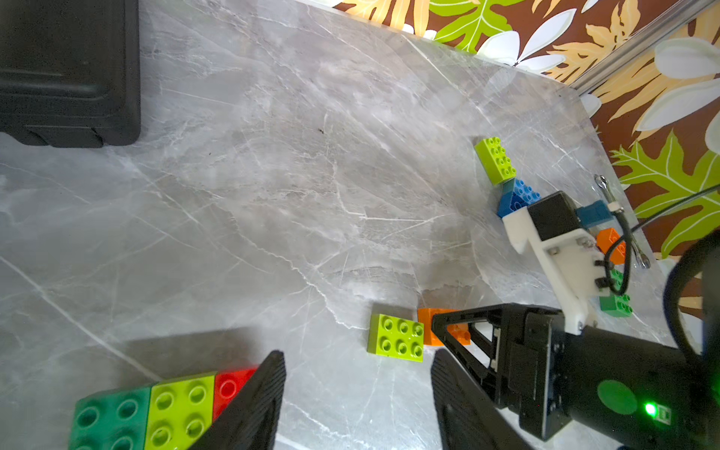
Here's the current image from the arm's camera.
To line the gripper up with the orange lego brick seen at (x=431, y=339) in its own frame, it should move 69 millimeters right and 112 millimeters down.
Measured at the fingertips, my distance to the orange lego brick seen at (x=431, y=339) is 168 millimeters.
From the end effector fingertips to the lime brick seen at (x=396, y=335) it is 144 millimeters.
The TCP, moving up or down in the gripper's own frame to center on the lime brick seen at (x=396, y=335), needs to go 100 millimeters down.
